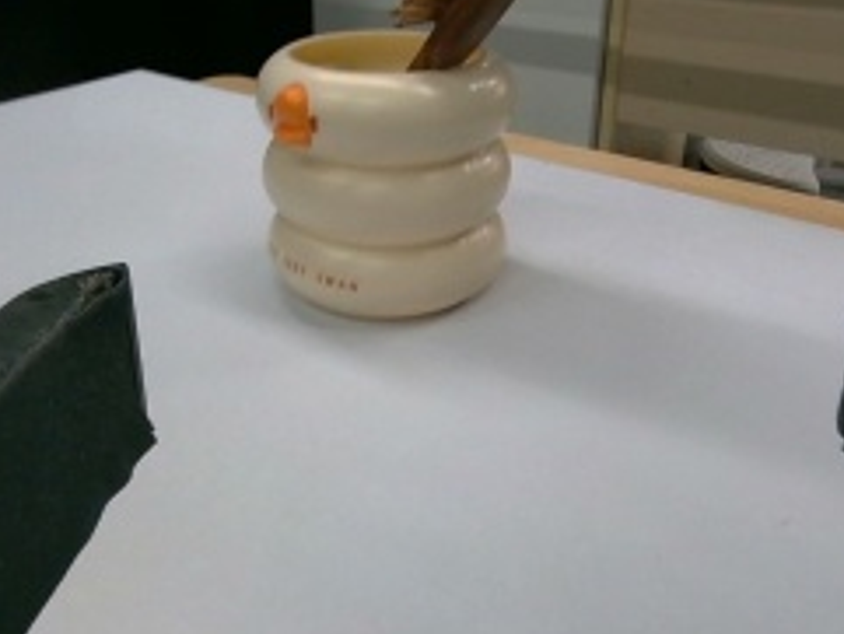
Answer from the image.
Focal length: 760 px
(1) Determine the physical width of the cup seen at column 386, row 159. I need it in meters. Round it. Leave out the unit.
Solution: 0.10
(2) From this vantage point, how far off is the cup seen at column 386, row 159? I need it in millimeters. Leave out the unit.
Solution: 273
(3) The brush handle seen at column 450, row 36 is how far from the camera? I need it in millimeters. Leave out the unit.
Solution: 266
